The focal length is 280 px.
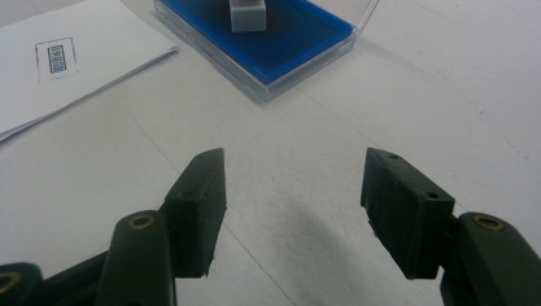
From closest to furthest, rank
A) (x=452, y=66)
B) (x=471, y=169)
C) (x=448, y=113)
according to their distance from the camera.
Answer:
1. (x=471, y=169)
2. (x=448, y=113)
3. (x=452, y=66)

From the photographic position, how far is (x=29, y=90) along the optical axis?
0.175m

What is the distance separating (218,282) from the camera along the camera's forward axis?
0.395 feet

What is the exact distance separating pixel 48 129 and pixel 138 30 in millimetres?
99

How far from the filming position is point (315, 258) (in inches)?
4.99

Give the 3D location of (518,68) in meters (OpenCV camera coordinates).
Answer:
(0.180, -0.062, 0.204)

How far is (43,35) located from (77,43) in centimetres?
2.8

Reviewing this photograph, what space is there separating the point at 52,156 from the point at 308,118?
0.474 feet

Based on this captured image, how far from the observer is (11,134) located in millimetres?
157

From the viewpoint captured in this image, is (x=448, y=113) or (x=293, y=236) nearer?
(x=293, y=236)

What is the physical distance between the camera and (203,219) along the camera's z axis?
72mm

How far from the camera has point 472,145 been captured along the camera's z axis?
0.165 metres

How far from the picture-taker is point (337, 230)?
0.134 meters

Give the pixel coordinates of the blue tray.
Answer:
[289, 44]

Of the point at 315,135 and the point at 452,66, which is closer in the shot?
the point at 315,135

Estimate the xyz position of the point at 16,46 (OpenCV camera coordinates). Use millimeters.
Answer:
(-180, -76, 198)

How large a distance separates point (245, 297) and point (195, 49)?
16.7 centimetres

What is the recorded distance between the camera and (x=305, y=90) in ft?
0.606
